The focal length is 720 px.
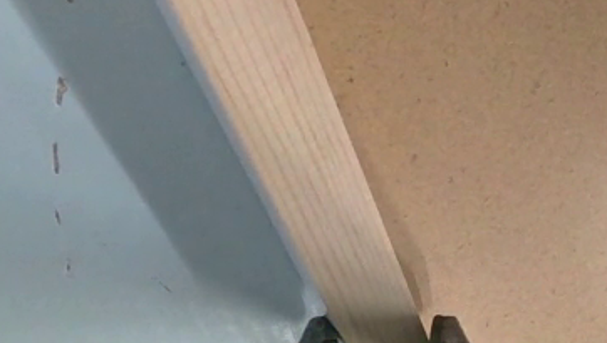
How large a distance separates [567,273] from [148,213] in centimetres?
11.1

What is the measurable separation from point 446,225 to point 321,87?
0.048 m

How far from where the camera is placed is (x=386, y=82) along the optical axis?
0.138 metres

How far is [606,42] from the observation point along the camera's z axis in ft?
0.503

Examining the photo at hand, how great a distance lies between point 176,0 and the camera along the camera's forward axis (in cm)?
11.2

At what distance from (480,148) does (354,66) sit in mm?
37

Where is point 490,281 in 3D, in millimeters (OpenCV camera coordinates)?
(46, 27, 170)

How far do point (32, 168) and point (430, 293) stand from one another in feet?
0.291

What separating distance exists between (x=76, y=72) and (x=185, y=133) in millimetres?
19

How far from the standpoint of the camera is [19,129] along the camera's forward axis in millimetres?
116

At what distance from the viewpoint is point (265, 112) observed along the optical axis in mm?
125

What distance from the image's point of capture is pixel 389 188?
0.149m

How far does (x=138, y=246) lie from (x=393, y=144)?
0.171 ft

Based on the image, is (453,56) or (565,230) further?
(565,230)

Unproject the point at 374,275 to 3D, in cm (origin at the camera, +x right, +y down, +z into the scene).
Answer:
(1.5, 2.2, 15.0)

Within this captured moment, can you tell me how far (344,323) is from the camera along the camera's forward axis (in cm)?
15.1

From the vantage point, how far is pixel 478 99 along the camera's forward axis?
14.6 centimetres

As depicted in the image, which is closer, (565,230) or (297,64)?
(297,64)

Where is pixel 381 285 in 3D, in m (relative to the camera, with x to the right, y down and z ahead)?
(0.017, 0.024, 0.151)

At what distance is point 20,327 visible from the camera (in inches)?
5.17
